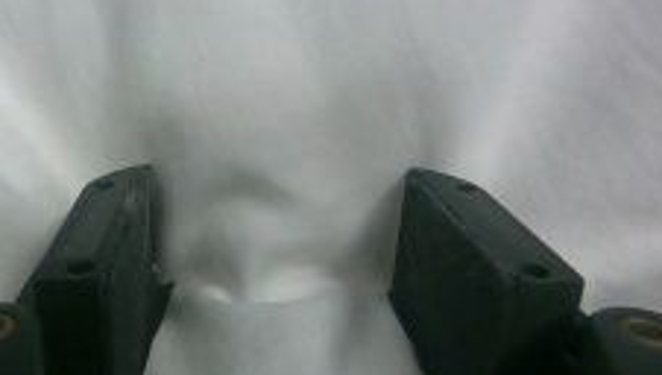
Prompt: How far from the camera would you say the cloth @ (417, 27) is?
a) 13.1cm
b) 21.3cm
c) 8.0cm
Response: a

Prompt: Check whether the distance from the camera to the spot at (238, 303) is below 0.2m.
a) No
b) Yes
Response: b

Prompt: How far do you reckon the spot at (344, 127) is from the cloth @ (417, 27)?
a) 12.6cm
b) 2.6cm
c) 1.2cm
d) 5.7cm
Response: b

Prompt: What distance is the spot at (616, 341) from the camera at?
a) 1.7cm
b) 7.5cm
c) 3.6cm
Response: b

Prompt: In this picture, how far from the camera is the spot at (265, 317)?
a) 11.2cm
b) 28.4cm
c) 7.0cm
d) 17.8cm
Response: a

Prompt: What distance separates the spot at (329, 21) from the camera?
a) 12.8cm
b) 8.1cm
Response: a

